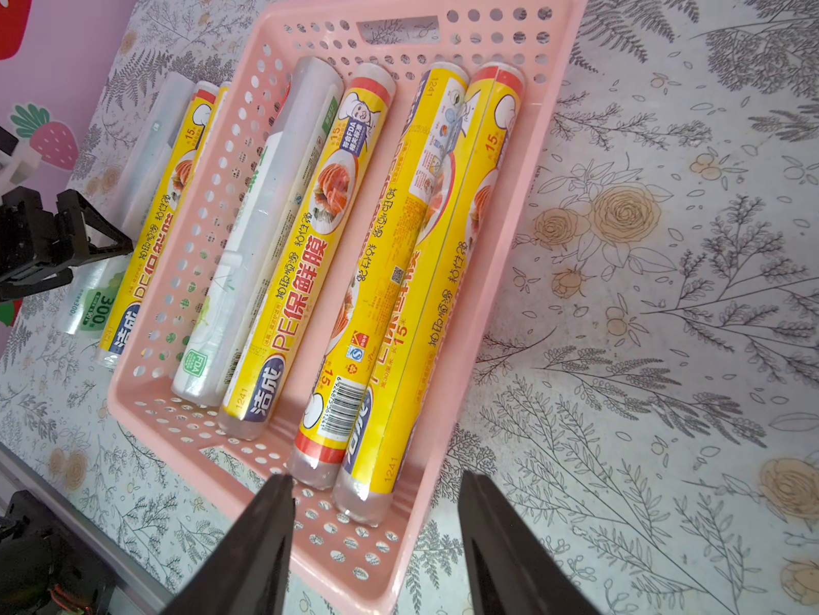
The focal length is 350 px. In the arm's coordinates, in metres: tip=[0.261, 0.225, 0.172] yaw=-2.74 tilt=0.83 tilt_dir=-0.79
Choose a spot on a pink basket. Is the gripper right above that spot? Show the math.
Pink basket: at (353, 560)
Spot straight below the gripper: (437, 463)
Error right in the picture ~ -0.052 m
Error up in the picture ~ -0.050 m
Picture right, in the arm's axes = (cos(yaw), sin(yaw)) = (cos(-2.74), sin(-2.74)) = (-0.920, -0.391)
Picture up, in the arm's axes = (-sin(yaw), cos(yaw)) = (0.391, -0.920)
Move = error right * picture right + error up * picture up = -0.052 * (-0.920, -0.391) + (-0.050) * (0.391, -0.920) = (0.028, 0.066) m
New position = tip + move = (0.261, 0.225) + (0.028, 0.066) = (0.289, 0.291) m
Distance to move = sqrt(0.028**2 + 0.066**2) = 0.072 m
Lined up (within 0.02 m)? 0.072 >= 0.02, so no
